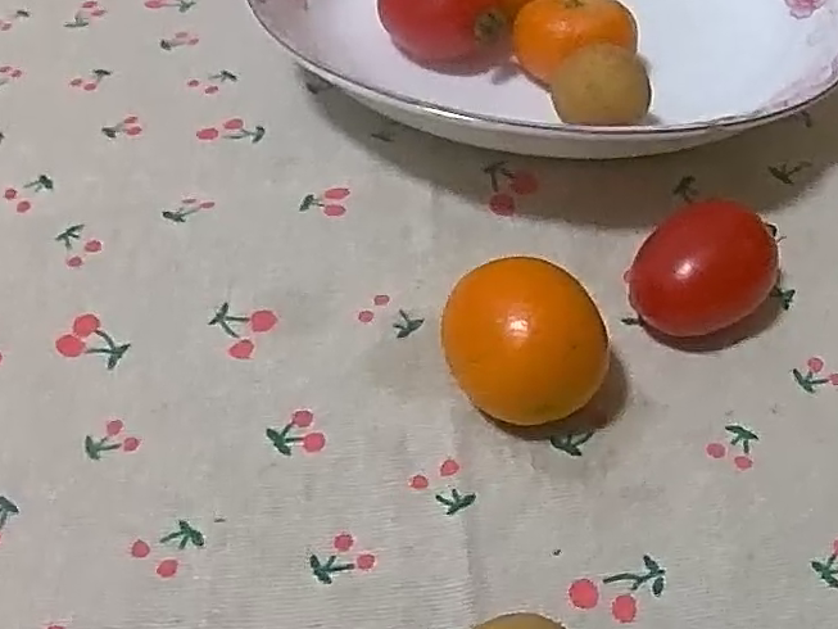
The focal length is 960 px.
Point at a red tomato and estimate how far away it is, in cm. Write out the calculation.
Pixel: (705, 268)
Endpoints: (673, 214), (729, 325)
Apparent size = sqrt((729 - 673)^2 + (325 - 214)^2) = 124 px
Actual size: about 2.8 cm
Distance from the camera = focal length * actual size / apparent size = 960 * 2.8 / 124 = 21.7 cm
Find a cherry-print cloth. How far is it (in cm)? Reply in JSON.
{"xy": [27, 384], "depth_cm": 20.1}
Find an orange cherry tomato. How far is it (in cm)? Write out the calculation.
Pixel: (519, 333)
Endpoints: (485, 263), (562, 418)
Apparent size = sqrt((562 - 485)^2 + (418 - 263)^2) = 173 px
Actual size: about 3.5 cm
Distance from the camera = focal length * actual size / apparent size = 960 * 3.5 / 173 = 19.4 cm
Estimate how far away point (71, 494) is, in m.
0.188
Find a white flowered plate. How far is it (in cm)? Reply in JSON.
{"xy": [747, 1], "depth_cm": 28.9}
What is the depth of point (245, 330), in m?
0.215
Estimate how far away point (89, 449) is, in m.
0.194
